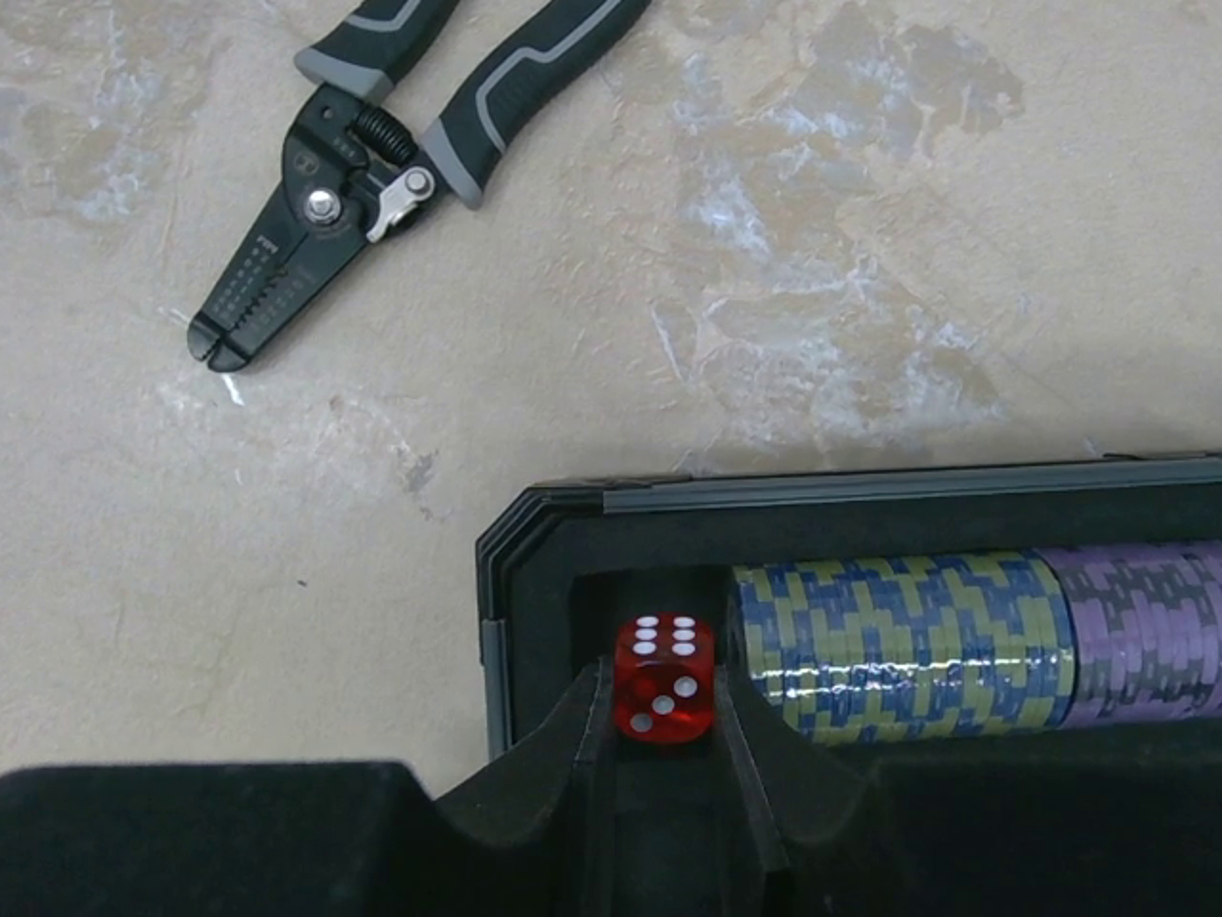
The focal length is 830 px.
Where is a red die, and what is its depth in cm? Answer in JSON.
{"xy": [661, 644], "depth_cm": 14.6}
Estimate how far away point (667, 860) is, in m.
0.195
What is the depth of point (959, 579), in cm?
16.9
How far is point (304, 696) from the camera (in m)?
0.220
